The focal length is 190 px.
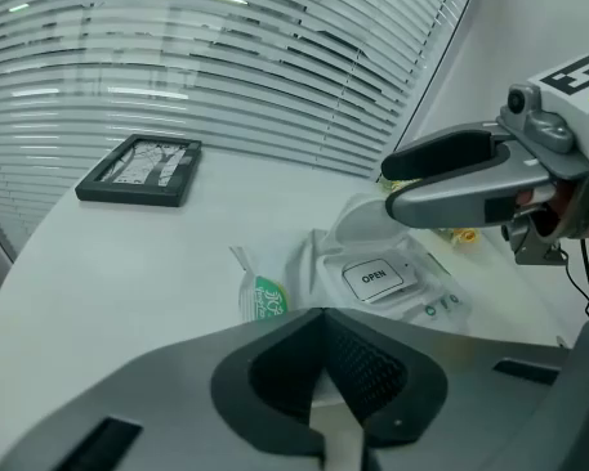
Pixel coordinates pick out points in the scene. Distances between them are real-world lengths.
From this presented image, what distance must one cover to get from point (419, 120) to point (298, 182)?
32.7 centimetres

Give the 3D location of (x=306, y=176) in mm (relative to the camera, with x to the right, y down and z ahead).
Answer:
(19, -106, 341)

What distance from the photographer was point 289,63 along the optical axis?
0.823 ft

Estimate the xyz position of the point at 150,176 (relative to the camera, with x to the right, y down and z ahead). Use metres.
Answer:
(-0.166, -0.061, 0.196)

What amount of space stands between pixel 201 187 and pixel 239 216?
0.068m

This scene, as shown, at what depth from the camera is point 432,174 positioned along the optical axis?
14.6 cm

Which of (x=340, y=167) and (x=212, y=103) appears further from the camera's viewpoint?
(x=340, y=167)

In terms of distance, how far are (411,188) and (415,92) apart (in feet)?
1.300

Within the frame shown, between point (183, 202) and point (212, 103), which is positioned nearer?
point (183, 202)

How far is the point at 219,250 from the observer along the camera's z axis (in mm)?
180

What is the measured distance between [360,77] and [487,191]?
34.9cm

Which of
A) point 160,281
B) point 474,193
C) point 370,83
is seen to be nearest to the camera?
point 474,193

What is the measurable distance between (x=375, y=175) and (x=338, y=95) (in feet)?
0.751

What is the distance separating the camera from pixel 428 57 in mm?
245

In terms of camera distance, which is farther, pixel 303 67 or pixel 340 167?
pixel 340 167

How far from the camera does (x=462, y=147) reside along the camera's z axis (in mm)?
119

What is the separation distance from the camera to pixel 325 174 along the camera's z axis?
1.255ft

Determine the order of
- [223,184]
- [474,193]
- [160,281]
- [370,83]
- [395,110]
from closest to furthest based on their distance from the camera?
[474,193] < [160,281] < [223,184] < [370,83] < [395,110]

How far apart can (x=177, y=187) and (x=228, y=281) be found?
0.400 feet

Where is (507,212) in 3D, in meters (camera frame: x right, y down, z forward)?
(0.114, -0.009, 0.067)

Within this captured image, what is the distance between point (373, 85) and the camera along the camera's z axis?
297 millimetres

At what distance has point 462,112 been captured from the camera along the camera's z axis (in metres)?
0.317

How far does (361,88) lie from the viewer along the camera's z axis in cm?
29.7
